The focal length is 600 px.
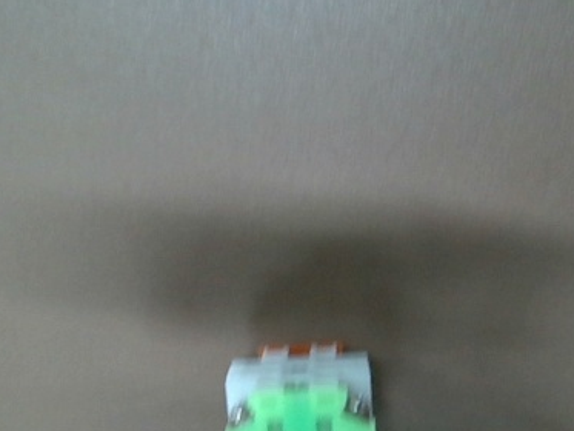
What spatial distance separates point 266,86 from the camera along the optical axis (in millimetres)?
150

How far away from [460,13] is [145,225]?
0.310 feet

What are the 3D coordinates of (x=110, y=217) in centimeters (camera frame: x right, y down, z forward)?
(-4.6, 0.1, 16.0)

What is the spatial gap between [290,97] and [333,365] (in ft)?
0.23

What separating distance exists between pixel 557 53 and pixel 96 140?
0.12 m

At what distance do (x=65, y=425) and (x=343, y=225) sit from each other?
102 millimetres

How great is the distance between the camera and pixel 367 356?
0.521ft

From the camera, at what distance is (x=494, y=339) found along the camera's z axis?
0.16m

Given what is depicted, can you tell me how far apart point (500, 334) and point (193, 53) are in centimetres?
11.0

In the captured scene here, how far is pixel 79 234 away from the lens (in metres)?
0.16

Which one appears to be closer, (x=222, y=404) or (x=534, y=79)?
(x=534, y=79)

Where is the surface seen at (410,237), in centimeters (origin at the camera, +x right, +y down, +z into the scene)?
(3.3, 0.6, 15.7)

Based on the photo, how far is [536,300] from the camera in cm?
15.8

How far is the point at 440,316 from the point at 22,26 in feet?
0.42

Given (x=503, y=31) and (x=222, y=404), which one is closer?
(x=503, y=31)

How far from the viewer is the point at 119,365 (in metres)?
0.17

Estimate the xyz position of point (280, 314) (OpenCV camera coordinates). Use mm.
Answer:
(-2, 28, 164)

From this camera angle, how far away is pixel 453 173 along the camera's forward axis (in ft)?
0.50

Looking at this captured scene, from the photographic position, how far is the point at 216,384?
0.556ft

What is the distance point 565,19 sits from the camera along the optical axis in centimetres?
14.2

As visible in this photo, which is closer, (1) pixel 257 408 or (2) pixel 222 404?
(1) pixel 257 408
